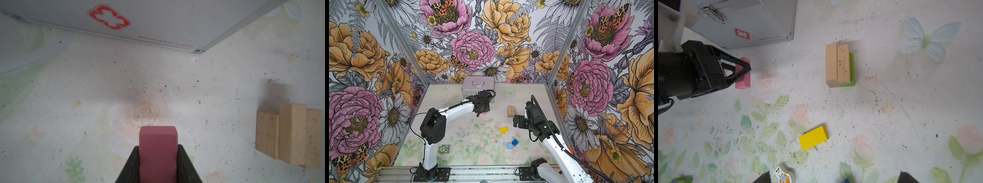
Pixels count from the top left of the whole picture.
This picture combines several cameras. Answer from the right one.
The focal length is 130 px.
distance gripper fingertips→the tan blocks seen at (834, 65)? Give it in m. 0.215 m.
